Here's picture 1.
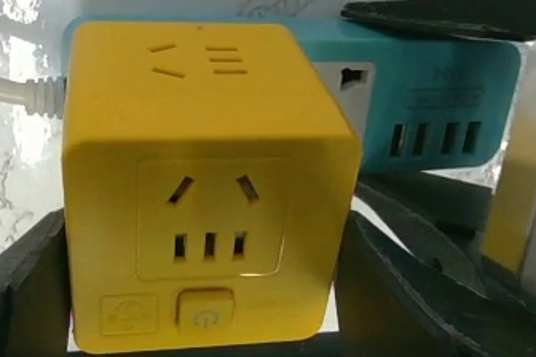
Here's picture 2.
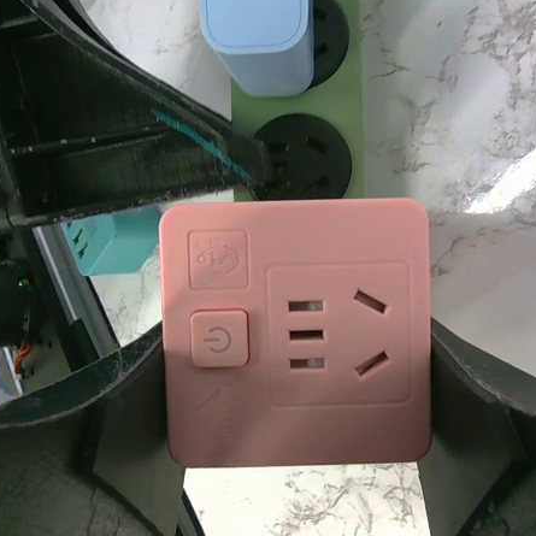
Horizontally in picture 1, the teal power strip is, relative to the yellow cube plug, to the right.
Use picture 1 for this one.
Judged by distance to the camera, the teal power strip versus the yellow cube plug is farther.
